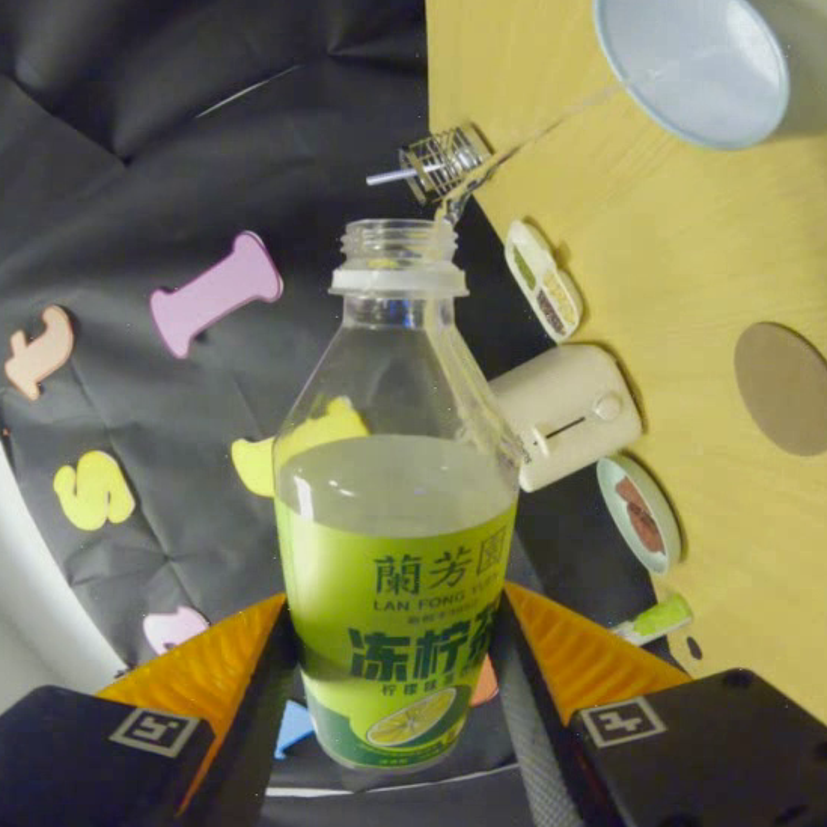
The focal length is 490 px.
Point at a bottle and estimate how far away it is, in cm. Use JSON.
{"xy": [396, 455], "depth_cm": 10.1}
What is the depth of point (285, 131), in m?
0.778
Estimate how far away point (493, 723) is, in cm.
78.1
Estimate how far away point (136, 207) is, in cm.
84.6
